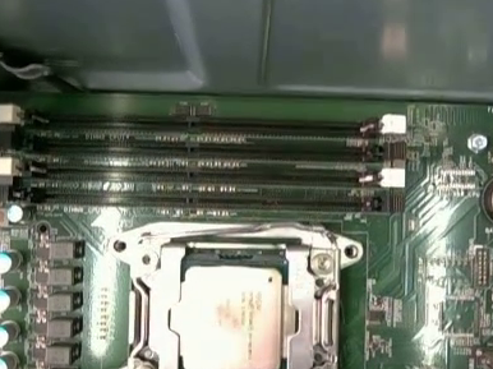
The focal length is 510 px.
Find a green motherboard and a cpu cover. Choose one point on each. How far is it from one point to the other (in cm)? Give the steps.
Green motherboard: pixel (454, 261), depth ≈ 20.8 cm
Cpu cover: pixel (150, 318), depth ≈ 19.9 cm
Difference in the image plane ≈ 12.5 cm
Depth difference = 20.8 - 19.9 = 0.9 cm
Total distance = √(difference in the image plane² + depth difference²) = √(12.5² + 0.9²) = 12.5 cm
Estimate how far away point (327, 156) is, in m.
0.206
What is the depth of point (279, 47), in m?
0.158
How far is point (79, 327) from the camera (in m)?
0.204
